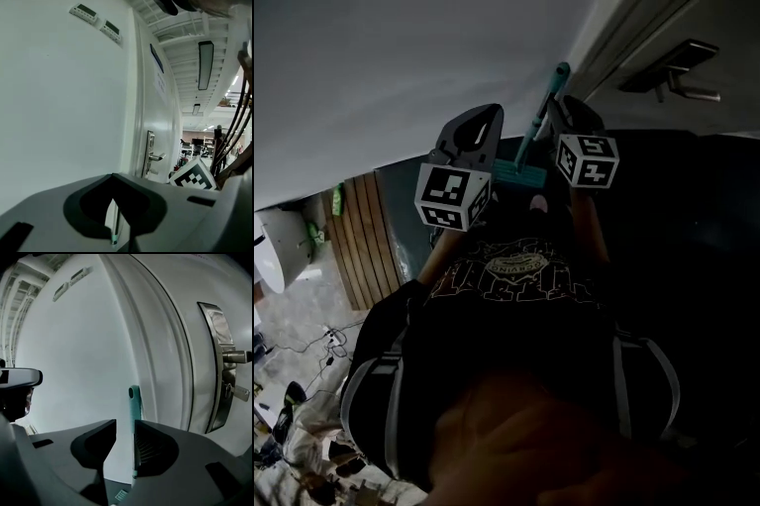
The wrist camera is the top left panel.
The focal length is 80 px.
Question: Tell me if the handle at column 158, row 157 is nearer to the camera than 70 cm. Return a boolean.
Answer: True

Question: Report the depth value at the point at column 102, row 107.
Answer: 20.0 cm.

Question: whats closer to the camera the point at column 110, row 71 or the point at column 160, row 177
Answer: The point at column 110, row 71.

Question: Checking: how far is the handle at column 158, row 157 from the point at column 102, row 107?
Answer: 35.3 cm.

